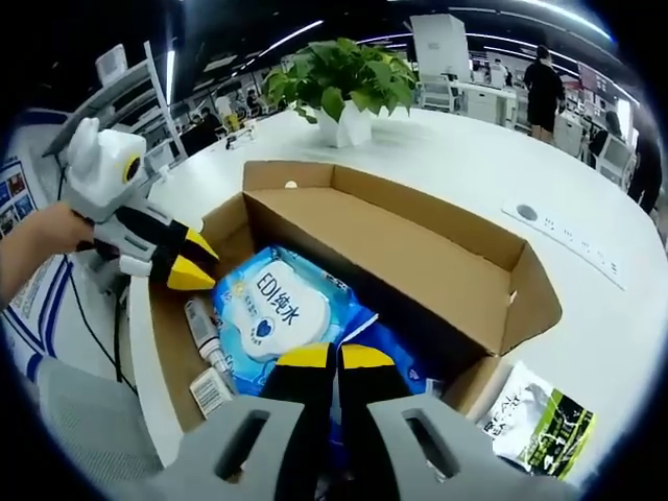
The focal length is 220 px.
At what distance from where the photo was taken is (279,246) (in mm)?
214

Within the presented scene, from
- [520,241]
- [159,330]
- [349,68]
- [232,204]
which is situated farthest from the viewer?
[349,68]

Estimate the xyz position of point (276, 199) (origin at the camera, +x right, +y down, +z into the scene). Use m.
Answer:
(-0.065, -0.052, 0.234)

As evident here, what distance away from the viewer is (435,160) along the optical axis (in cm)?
40.5

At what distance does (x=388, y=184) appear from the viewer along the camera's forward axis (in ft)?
0.895

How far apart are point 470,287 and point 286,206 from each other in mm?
183

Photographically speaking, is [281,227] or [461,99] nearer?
[281,227]

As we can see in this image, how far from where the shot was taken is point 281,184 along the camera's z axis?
0.290m

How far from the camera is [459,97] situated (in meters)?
2.065

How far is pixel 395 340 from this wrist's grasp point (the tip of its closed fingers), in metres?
0.028

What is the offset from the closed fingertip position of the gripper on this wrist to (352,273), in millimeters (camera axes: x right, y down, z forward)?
(0, -37, 17)

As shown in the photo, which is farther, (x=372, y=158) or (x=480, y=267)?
(x=372, y=158)

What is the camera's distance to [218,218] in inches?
9.46

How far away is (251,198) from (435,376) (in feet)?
0.813

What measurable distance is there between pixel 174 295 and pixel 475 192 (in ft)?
1.517

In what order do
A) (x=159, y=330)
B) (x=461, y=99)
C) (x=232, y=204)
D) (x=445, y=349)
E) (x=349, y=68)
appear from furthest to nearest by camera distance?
(x=461, y=99) → (x=349, y=68) → (x=232, y=204) → (x=159, y=330) → (x=445, y=349)

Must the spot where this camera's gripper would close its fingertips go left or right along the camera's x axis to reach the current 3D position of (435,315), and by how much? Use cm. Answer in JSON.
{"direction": "right", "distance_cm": 4.1}

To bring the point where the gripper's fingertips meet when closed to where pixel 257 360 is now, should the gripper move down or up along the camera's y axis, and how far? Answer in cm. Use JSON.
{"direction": "down", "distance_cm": 2.7}

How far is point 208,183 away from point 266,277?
1.881 ft

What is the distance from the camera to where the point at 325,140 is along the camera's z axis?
57.0 cm

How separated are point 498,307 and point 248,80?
6.968m

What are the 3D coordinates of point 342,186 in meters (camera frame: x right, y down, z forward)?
(0.013, -0.094, 0.331)

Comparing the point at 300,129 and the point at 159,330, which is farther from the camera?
the point at 300,129

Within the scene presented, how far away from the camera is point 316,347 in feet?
0.341

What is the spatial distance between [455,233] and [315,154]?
424mm

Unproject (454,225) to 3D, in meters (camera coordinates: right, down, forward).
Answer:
(0.134, -0.023, 0.220)

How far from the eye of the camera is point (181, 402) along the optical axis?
0.089 m
